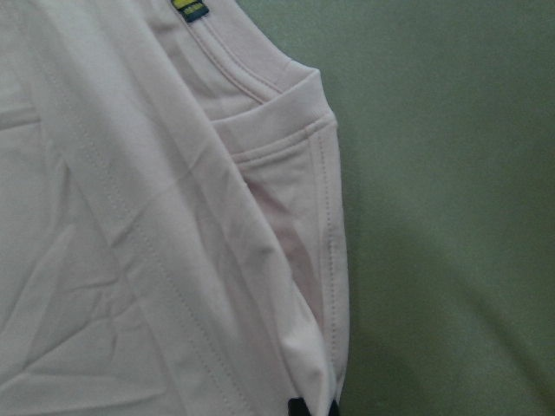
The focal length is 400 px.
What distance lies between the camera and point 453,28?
0.17m

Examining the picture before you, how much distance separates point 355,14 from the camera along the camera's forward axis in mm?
172

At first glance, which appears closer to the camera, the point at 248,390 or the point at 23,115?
the point at 248,390

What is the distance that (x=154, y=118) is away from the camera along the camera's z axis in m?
0.16

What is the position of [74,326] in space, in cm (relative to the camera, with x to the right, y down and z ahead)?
(-8.1, 4.8, 15.9)

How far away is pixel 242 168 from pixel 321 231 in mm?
41

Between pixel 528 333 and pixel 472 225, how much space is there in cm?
4.5

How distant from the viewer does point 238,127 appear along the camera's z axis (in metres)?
0.17

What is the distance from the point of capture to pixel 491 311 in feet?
0.51

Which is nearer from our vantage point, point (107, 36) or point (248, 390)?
point (248, 390)

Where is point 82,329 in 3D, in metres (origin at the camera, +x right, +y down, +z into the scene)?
(-0.078, 0.049, 0.159)

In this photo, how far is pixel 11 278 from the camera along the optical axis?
16.3 centimetres

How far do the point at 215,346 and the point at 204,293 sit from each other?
21mm

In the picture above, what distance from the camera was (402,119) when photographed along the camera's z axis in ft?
0.54

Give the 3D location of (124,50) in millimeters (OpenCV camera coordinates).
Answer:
(-66, -67, 171)

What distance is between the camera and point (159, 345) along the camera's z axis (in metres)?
0.16

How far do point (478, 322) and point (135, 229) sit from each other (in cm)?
13.8

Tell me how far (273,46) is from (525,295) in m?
0.14

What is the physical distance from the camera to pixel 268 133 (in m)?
0.17

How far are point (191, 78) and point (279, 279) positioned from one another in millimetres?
93
